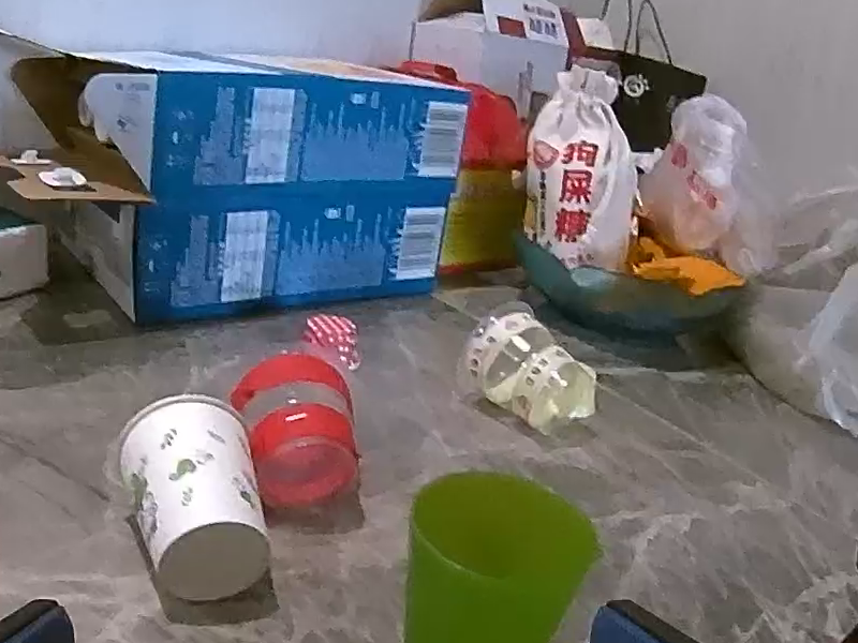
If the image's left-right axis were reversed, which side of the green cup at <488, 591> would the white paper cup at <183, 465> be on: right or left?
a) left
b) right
b) right
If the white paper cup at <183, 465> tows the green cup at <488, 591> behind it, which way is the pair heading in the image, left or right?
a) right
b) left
b) left
